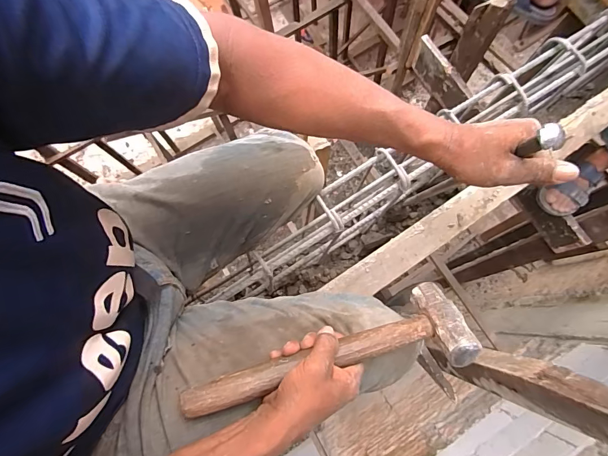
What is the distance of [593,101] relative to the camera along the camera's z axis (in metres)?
0.595

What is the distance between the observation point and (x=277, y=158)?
1.817 feet

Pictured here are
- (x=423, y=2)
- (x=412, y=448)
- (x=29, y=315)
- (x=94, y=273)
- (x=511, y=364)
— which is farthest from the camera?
(x=412, y=448)

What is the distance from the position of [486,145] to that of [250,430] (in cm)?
35.1

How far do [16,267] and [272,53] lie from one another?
246mm

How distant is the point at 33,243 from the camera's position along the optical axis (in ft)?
0.773

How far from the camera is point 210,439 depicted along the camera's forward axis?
14.53 inches

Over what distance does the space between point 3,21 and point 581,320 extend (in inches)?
105.49

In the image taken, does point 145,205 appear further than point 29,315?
Yes

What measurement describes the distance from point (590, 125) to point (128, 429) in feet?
2.562

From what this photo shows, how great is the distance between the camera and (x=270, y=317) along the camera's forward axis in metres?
0.462

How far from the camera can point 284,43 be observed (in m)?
0.325

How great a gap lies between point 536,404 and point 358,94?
48.8 cm

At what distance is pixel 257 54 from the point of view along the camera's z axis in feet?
1.043

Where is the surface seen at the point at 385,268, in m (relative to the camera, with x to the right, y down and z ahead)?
(0.125, 0.061, 0.551)

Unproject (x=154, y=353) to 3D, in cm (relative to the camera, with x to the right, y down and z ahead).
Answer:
(-16.4, 13.8, 41.4)

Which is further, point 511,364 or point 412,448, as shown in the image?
point 412,448

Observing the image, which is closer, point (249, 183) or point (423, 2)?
point (249, 183)

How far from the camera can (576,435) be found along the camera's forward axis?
50.55 inches

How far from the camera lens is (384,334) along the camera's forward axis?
40.3 cm

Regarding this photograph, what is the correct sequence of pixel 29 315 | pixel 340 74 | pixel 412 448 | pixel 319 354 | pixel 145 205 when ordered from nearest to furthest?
pixel 29 315
pixel 340 74
pixel 319 354
pixel 145 205
pixel 412 448

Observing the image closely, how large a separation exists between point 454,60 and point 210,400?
3.533ft

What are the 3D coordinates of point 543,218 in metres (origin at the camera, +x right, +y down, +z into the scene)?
(0.700, -0.028, 1.029)
